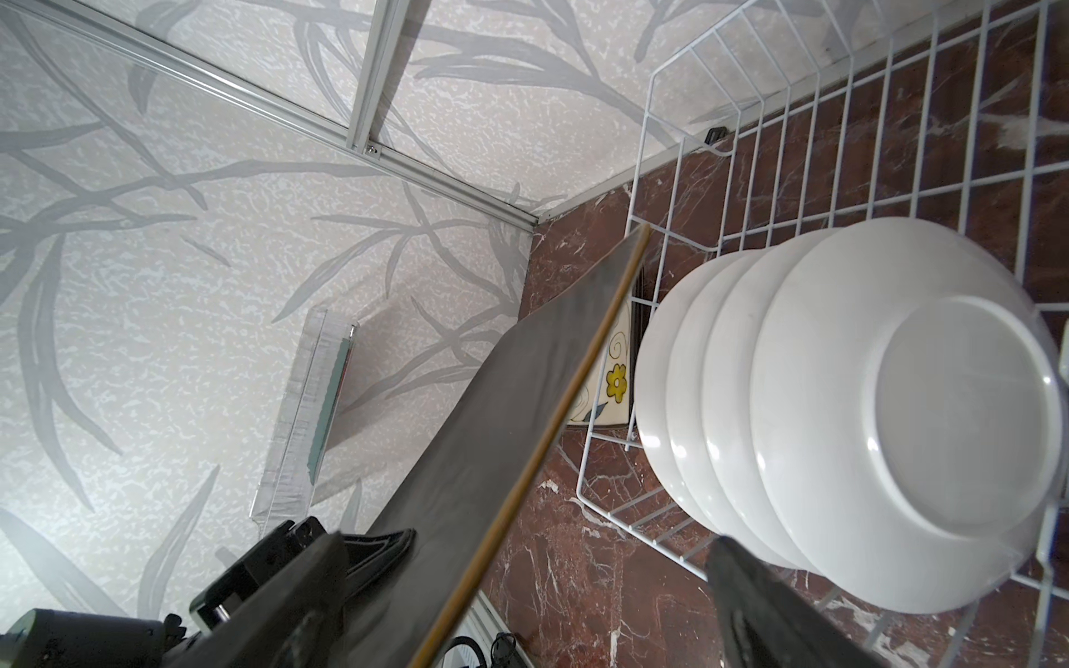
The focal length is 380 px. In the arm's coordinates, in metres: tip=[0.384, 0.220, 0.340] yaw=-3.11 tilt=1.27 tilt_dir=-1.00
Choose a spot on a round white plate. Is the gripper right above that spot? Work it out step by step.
Round white plate: pixel (907, 399)
Spot straight below the gripper: (844, 548)
Gap right in the picture ≈ 0.045 m
Gap up in the picture ≈ 0.057 m
Picture right, in the arm's axes = (cos(yaw), sin(yaw)) = (cos(-3.11), sin(-3.11)) = (-1.000, -0.032)
Picture up, in the arm's axes = (-sin(yaw), cos(yaw)) = (0.032, -1.000)
Move = gap right * picture right + gap up * picture up = 0.045 * (-1.000, -0.032) + 0.057 * (0.032, -1.000) = (-0.043, -0.058) m
New position = tip + move = (0.384, 0.220) + (-0.043, -0.058) = (0.341, 0.162) m
Distance to move = sqrt((-0.043)^2 + (-0.058)^2) = 0.072 m
Lined up (within 0.02 m)? 0.072 >= 0.02, so no
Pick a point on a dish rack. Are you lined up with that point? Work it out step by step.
Dish rack: pixel (643, 513)
Spot straight below the gripper: (844, 548)
Gap right in the picture ≈ -0.249 m
Gap up in the picture ≈ 0.037 m
Picture right, in the arm's axes = (cos(yaw), sin(yaw)) = (cos(-3.11), sin(-3.11)) = (-1.000, -0.032)
Picture up, in the arm's axes = (-sin(yaw), cos(yaw)) = (0.032, -1.000)
Move = gap right * picture right + gap up * picture up = -0.249 * (-1.000, -0.032) + 0.037 * (0.032, -1.000) = (0.250, -0.029) m
New position = tip + move = (0.384, 0.220) + (0.250, -0.029) = (0.634, 0.191) m
Distance to move = sqrt(0.250^2 + (-0.029)^2) = 0.252 m
Lined up (within 0.02 m)? 0.252 >= 0.02, so no
